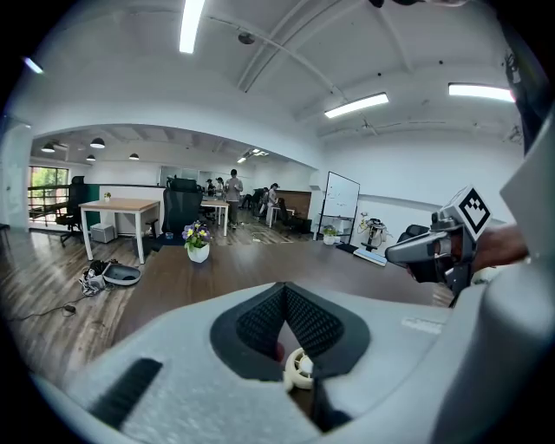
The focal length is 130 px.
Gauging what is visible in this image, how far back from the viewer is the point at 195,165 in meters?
4.725

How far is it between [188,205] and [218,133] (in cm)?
175.7

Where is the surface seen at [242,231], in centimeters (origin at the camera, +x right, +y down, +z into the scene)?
(-106.7, 33.4, 343.5)

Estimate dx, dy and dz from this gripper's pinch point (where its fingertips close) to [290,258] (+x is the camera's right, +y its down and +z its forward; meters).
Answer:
(0.032, 0.144, 0.531)

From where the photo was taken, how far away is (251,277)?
440 mm

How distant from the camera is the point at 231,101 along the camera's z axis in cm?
217.4

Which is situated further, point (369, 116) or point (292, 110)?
point (292, 110)

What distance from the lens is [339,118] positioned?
2633 millimetres

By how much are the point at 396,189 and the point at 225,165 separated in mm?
6147

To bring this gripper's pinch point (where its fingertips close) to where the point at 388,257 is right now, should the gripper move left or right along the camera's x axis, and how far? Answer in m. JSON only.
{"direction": "right", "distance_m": 0.164}

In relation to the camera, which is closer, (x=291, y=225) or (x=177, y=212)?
(x=177, y=212)

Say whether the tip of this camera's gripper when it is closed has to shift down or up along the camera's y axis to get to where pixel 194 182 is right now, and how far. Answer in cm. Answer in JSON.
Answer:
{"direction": "up", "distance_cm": 54.5}

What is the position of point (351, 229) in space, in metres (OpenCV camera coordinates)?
(1.844, 0.261, 3.243)

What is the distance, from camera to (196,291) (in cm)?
31.2

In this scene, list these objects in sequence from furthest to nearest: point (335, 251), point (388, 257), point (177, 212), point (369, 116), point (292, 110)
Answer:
point (292, 110), point (369, 116), point (177, 212), point (335, 251), point (388, 257)

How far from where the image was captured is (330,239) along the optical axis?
3.068 ft

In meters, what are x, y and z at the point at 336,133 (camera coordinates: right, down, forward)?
(1.504, -2.395, 3.136)

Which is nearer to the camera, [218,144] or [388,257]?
[388,257]

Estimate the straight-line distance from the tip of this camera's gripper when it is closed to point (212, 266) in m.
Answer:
0.464

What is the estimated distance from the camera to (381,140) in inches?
97.95

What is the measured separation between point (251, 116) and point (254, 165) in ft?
10.730

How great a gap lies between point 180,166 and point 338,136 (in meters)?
5.973

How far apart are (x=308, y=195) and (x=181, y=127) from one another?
405.3cm

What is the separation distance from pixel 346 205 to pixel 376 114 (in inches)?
86.87

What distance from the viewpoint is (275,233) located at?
3.730 m

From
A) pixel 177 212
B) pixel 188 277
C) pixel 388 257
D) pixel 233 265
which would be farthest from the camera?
pixel 177 212

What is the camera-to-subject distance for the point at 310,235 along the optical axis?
4.043 meters
